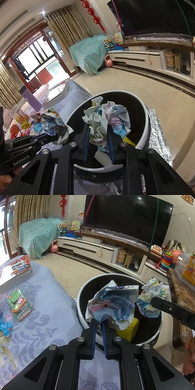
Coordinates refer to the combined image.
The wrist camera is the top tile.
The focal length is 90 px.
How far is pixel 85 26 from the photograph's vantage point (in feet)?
6.932

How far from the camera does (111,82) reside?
1.372m

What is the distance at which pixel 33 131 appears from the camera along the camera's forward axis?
1.114 ft

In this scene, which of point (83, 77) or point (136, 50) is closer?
point (136, 50)

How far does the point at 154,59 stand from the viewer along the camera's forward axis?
844mm

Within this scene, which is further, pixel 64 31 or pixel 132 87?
pixel 64 31

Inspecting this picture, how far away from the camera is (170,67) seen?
2.399ft

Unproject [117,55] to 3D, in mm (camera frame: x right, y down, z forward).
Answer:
(358, -742, 1465)

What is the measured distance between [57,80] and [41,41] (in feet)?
5.789

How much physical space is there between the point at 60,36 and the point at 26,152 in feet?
9.021

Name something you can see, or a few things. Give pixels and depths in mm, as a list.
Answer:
- crumpled paper wad (106,120): 124 mm
- purple bottle (30,99): 472 mm

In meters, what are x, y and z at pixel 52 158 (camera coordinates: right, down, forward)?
(-0.039, 0.052, 0.060)

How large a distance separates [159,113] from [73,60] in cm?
235.9

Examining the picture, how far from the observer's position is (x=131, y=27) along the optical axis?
3.273 ft

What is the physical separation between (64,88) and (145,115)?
43.1 cm

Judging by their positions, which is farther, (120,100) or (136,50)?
(136,50)

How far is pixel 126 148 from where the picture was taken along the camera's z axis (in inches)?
2.77

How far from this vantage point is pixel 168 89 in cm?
72.5
